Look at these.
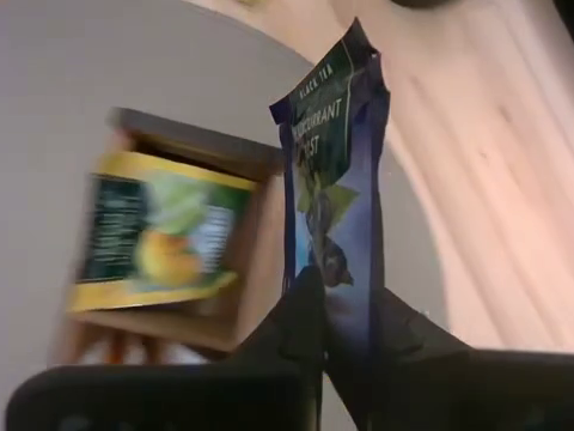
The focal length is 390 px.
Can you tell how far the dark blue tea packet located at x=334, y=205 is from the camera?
9.4 centimetres

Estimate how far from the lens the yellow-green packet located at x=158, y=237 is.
16.8 centimetres

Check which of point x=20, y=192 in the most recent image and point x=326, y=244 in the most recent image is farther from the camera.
point x=20, y=192 in the most recent image

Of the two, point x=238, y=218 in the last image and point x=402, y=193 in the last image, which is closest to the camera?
point x=238, y=218 in the last image

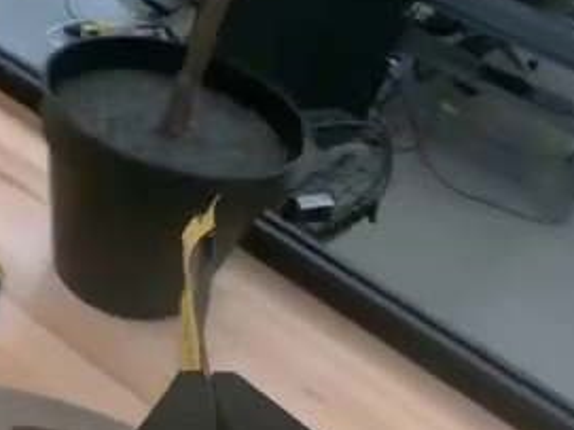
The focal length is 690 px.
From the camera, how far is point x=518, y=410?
36.8 centimetres

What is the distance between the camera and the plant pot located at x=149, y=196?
26.8 centimetres

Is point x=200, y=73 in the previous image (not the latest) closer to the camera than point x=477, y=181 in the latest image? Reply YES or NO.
YES

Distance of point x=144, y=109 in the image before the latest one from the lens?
21.0 centimetres

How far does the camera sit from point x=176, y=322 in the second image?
33.6 centimetres

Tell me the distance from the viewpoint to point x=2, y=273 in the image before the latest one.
19.9 centimetres

